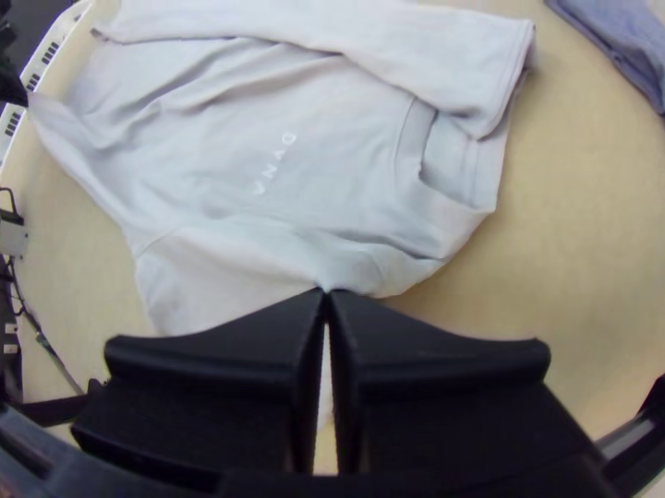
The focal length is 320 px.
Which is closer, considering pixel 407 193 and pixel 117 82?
pixel 407 193

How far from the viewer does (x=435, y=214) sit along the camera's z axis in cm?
19.7

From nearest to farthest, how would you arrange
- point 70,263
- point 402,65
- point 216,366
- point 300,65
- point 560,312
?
point 216,366 → point 560,312 → point 402,65 → point 300,65 → point 70,263

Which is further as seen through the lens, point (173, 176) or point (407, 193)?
point (173, 176)

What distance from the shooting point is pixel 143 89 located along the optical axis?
0.285 meters

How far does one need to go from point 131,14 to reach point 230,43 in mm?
319

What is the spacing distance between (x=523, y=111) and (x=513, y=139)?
0.030 meters

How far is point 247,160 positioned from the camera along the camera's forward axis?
0.241 m

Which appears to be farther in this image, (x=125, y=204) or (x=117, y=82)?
(x=117, y=82)

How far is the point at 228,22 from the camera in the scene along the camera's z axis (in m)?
0.270

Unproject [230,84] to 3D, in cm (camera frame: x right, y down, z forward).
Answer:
(-9.7, -15.2, 25.7)

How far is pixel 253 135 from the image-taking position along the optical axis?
0.246 m

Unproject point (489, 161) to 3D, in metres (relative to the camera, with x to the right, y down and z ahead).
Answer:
(0.114, -0.060, 0.202)

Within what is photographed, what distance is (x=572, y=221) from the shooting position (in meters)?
0.186

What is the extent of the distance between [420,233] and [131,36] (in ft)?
1.629

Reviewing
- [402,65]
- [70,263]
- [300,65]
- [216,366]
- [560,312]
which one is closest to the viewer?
[216,366]

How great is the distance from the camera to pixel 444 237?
0.637 feet

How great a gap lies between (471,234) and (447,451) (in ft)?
0.632

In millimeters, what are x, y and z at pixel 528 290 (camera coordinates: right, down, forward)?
(136, 33, 189)

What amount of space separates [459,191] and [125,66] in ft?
1.470

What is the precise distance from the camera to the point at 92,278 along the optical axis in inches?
11.02

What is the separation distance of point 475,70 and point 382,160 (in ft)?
0.338

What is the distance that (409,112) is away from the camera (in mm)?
219
